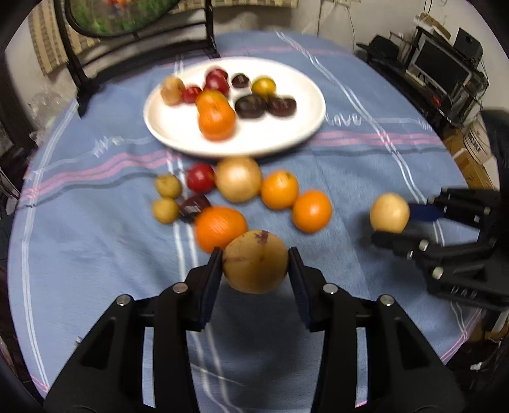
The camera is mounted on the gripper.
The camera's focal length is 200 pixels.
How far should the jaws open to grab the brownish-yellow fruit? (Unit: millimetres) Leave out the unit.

38

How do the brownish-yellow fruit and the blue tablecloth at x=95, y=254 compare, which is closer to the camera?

brownish-yellow fruit

